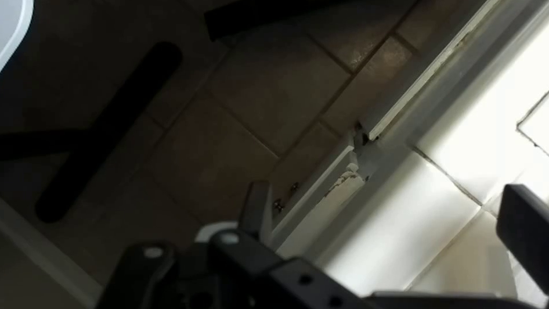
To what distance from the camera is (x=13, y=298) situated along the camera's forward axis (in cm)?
117.2

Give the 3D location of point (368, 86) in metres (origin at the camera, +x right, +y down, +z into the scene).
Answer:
(0.261, -0.188, 1.165)

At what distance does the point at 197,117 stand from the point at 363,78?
0.49m

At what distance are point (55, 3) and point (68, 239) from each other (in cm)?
72.5

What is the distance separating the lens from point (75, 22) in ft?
4.29

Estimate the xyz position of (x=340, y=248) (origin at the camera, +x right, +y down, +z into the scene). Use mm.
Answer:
(48, 68, 305)

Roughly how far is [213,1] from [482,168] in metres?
1.08

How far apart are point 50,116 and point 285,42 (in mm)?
760

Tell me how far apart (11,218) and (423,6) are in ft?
4.52

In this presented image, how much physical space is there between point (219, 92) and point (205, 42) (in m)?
0.15

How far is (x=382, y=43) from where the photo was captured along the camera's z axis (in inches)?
45.27

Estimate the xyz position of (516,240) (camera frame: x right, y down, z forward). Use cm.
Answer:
(8.3, 3.0, 14.1)

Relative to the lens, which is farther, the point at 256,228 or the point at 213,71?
the point at 213,71

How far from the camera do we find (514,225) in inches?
5.61

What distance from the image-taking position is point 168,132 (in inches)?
51.06

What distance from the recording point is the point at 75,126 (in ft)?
4.43

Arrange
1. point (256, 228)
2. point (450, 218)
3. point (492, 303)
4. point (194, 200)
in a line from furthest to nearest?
1. point (194, 200)
2. point (450, 218)
3. point (256, 228)
4. point (492, 303)

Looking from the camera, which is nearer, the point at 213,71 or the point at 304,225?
the point at 304,225

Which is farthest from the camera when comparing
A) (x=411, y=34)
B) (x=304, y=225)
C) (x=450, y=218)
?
(x=411, y=34)

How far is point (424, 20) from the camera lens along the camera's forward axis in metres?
1.11

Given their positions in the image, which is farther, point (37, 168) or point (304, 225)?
point (37, 168)

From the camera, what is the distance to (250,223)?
0.419ft

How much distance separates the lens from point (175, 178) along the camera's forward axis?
1.31 meters
